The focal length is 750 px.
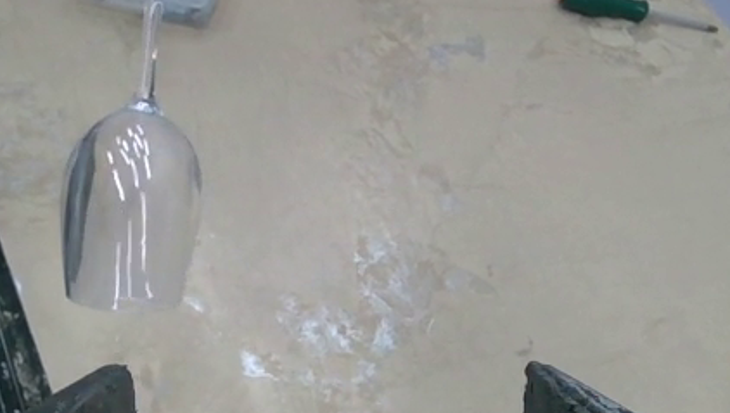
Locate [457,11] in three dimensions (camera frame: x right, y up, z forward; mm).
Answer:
(89, 189, 747)

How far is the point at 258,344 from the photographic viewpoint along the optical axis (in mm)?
563

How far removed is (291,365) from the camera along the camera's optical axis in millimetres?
557

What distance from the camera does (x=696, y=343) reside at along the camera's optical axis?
59.0 cm

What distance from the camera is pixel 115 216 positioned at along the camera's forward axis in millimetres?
354

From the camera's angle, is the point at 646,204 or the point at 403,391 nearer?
the point at 403,391

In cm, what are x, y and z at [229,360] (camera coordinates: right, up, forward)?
(-10.2, -11.6, 55.5)

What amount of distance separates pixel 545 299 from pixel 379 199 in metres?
0.16

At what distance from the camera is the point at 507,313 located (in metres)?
0.59

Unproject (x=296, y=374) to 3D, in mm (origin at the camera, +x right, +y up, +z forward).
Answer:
(-51, -126, 554)

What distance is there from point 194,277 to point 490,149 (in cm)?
27.8

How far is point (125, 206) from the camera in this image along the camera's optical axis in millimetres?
355

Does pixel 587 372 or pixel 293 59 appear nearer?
pixel 587 372

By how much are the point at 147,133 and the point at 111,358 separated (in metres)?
0.25

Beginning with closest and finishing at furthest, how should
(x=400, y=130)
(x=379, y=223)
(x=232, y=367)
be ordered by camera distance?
(x=232, y=367)
(x=379, y=223)
(x=400, y=130)

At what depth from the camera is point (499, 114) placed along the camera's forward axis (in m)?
0.69

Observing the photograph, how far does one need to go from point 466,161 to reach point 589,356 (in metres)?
0.19

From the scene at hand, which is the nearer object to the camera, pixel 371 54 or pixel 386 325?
pixel 386 325

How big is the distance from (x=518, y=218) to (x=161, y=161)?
355mm

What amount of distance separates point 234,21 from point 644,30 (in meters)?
0.40

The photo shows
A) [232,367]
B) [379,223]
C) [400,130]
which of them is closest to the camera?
[232,367]

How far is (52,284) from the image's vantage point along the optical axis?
22.65 inches

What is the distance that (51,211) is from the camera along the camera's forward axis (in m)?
0.61
